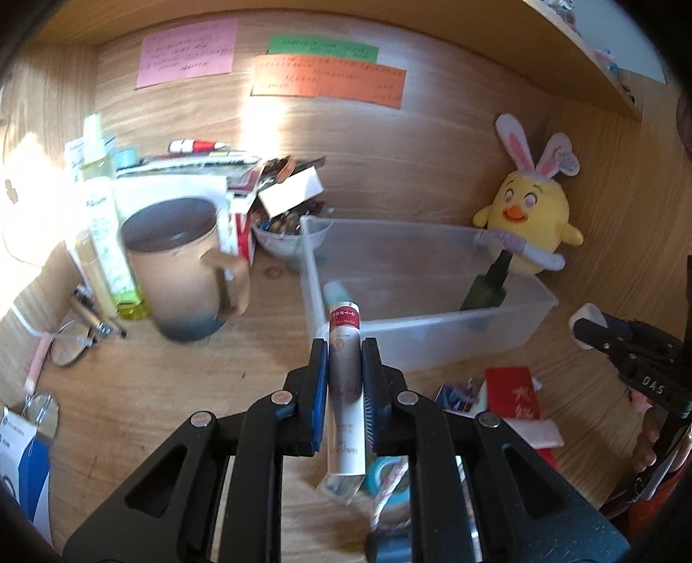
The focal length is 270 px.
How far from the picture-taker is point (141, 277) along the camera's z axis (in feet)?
0.54

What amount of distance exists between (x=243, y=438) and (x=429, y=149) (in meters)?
0.43

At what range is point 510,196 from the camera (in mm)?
360

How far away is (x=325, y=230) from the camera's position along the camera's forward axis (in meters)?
0.29

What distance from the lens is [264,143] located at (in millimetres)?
318

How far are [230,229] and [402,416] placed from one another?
0.26 metres

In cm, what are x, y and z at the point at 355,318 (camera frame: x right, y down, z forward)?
(0.5, 1.8, 12.7)

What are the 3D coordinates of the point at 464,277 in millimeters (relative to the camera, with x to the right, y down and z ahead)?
(176, -5, 369)

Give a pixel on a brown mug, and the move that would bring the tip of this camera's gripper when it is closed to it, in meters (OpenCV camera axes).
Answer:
[182,268], offset (-0.123, -0.044, 0.042)

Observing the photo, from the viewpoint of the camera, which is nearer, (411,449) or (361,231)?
(411,449)

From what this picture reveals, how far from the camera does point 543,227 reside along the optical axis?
0.32 m

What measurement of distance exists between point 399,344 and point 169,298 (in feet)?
0.61

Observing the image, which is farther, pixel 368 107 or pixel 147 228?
pixel 368 107

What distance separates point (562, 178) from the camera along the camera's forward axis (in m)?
0.34

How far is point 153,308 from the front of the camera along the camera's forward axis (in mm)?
186

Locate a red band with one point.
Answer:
(344,317)

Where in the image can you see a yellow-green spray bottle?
[108, 229]

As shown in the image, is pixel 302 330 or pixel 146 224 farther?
pixel 302 330

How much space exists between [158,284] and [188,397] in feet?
0.31

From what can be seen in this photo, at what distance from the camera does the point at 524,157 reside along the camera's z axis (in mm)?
350

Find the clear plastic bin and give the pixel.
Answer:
(415,342)
